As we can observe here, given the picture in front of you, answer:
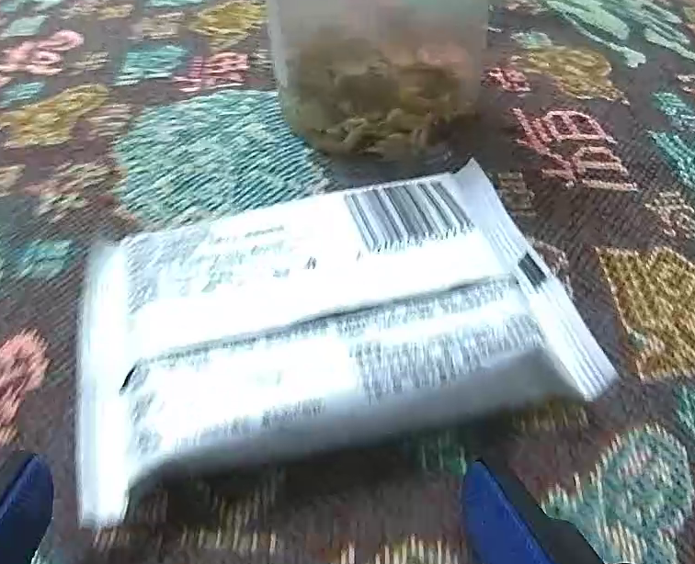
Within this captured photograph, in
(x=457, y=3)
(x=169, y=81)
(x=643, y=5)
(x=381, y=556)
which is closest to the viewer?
(x=381, y=556)

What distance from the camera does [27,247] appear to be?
0.186 metres

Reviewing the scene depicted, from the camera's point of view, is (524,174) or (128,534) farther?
(524,174)

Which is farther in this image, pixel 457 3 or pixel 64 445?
pixel 457 3

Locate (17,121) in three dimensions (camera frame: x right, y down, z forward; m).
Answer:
(-0.164, -0.084, 0.245)

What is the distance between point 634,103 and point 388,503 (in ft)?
0.746

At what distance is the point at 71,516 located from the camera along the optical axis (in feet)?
0.401

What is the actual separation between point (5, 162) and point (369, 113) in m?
0.165

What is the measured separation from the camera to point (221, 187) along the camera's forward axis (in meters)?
0.203

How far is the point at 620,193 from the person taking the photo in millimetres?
204

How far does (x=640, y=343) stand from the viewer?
6.19 inches

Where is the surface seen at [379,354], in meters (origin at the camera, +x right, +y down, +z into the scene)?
(0.007, 0.016, 0.127)

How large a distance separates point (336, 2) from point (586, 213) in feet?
0.372

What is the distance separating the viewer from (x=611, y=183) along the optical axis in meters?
0.207

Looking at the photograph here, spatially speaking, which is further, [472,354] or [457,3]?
[457,3]

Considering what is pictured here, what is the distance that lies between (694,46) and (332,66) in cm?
27.8

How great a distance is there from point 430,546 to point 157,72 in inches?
9.92

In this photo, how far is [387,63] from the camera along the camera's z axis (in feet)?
0.620

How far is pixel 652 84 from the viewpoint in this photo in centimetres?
26.1

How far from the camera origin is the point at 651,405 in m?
0.144

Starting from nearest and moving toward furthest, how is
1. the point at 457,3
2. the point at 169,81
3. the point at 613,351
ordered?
the point at 613,351, the point at 457,3, the point at 169,81

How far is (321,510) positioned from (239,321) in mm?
49

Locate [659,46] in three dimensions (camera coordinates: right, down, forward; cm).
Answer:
(20.1, -14.6, 29.6)
